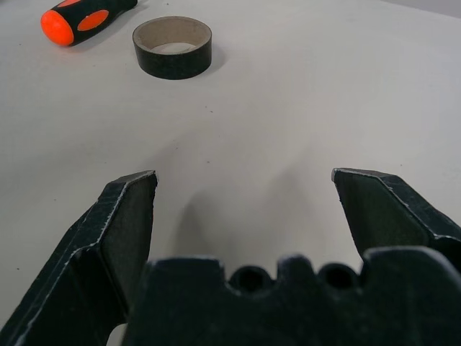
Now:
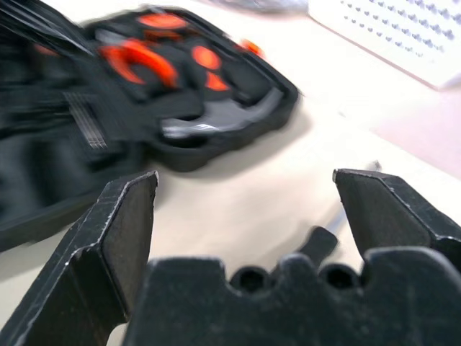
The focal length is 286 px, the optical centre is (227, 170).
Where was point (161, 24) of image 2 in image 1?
out of view
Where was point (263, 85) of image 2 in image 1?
out of view
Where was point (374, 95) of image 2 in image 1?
out of view
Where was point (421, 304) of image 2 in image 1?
on the gripper
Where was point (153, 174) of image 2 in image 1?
on the gripper
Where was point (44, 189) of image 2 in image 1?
out of view
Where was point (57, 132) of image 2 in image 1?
out of view
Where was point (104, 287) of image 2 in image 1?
on the gripper
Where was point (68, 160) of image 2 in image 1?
out of view
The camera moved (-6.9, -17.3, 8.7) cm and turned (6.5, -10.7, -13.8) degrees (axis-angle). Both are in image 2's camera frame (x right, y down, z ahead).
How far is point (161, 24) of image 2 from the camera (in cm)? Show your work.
Match in image 1: out of view, so can't triangulate
Depth ≈ 31.5 cm
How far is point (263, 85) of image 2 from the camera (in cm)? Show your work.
Match in image 1: out of view, so can't triangulate
Depth ≈ 26.5 cm
